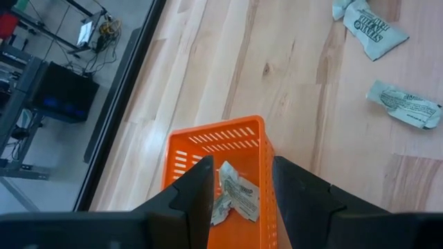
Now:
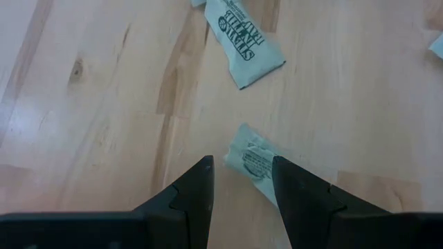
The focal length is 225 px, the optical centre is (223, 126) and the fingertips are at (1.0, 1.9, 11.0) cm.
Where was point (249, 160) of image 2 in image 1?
[383, 98]
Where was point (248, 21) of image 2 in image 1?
[376, 18]
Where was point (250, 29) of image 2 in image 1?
[378, 22]
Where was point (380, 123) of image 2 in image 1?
out of view
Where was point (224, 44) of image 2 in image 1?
[359, 36]
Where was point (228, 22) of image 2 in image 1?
[361, 22]
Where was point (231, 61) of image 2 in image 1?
[365, 45]
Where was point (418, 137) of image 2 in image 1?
out of view
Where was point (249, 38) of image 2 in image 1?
[378, 28]
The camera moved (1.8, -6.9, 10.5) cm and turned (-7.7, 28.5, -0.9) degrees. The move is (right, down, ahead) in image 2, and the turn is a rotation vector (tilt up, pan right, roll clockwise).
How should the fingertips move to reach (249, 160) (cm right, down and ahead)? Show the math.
Match in image 1: (383, 98)
Lens distortion: small
With the camera's turn undone = (383, 98) rotated by (7.7, -28.5, 0.9) degrees = (252, 75)
Disparity in y = 75 − 160 = -85 px
Pixels from centre = 75 − 126 = -51 px
Depth = (focal length × move down − pixels from centre × move ahead) ÷ disparity = (225 × (-6.9) − (-51) × 10.5) ÷ (-85) = (-1552.5 − (-535.5)) ÷ (-85) = -1017 ÷ (-85) = 12.0 cm
Right of the camera = (x − centre x) × depth ÷ focal length = (249 − 223) × 12.0 ÷ 225 = 1.4 cm
Down from the camera = (y − centre y) × depth ÷ focal length = (160 − 126) × 12.0 ÷ 225 = 1.8 cm
Offset = (right, down, depth) − fingertips = (1.4, 1.8, 12.0) − (1.0, 1.9, 11.0) = (0.4, -0.1, 1.0) cm
Between the fingers? maybe
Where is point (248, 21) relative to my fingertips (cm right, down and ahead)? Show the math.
Match in image 1: (376, 18)
Lens distortion: small
With the camera's turn undone = (376, 18) rotated by (7.7, -28.5, 0.9) degrees = (252, 3)
Disparity in y = 3 − 21 = -18 px
Pixels from centre = 3 − 126 = -123 px
Depth = (focal length × move down − pixels from centre × move ahead) ÷ disparity = (225 × (-6.9) − (-123) × 10.5) ÷ (-18) = (-1552.5 − (-1291.5)) ÷ (-18) = -261 ÷ (-18) = 14.5 cm
Right of the camera = (x − centre x) × depth ÷ focal length = (248 − 223) × 14.5 ÷ 225 = 1.6 cm
Down from the camera = (y − centre y) × depth ÷ focal length = (21 − 126) × 14.5 ÷ 225 = -6.8 cm
Offset = (right, down, depth) − fingertips = (1.6, -6.8, 14.5) − (1.0, 1.9, 11.0) = (0.6, -8.7, 3.5) cm
Between the fingers? no
